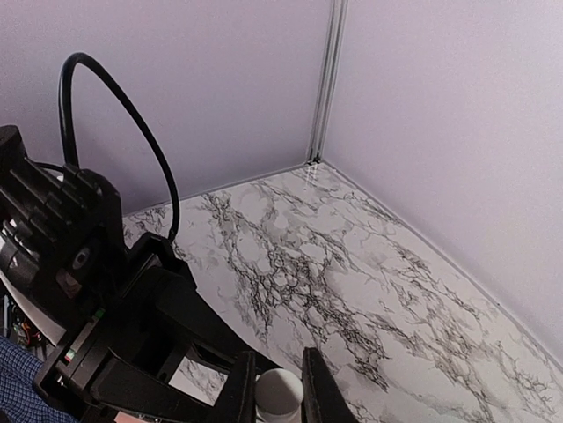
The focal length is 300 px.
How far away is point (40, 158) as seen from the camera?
479mm

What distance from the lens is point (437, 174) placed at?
1.944ft

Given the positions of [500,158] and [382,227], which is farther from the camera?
[382,227]

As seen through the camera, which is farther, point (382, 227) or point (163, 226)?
point (382, 227)

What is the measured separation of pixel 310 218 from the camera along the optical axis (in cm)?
65.4

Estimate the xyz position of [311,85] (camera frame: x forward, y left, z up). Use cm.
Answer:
(77.6, -10.2, 33.2)

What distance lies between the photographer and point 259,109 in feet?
2.391

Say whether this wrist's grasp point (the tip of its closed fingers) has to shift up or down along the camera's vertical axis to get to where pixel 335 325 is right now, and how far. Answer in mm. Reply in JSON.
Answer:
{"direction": "down", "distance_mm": 134}

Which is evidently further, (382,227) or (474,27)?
(382,227)

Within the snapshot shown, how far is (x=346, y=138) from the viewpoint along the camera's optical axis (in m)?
0.800

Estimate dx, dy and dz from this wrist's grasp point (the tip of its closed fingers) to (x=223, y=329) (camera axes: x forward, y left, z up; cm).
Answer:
(3.1, 2.3, -0.1)

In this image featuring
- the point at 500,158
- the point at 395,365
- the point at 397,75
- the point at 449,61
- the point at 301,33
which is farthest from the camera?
the point at 301,33

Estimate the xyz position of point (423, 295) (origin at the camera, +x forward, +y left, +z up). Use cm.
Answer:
(50.6, -28.0, -16.3)

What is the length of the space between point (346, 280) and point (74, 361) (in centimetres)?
48.6

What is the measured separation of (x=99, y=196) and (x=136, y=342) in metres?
0.078

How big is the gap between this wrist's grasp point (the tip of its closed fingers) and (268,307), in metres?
0.392

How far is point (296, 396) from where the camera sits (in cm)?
6.6

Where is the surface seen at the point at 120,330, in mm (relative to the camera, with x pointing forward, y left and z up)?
(109, 64, -51)

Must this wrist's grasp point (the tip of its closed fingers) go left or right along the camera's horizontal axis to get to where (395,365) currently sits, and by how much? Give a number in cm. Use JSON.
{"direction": "right", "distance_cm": 18.4}

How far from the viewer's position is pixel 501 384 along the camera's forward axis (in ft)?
1.152

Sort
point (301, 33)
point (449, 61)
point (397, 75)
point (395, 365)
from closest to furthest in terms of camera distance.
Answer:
point (395, 365) < point (449, 61) < point (397, 75) < point (301, 33)

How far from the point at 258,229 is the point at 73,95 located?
1.499 ft

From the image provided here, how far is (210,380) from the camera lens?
1.190 ft

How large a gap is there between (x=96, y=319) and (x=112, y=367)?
1.03 inches

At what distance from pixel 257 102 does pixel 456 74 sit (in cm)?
46.3

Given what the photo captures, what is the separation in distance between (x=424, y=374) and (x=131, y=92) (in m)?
0.725

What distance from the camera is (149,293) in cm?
12.5
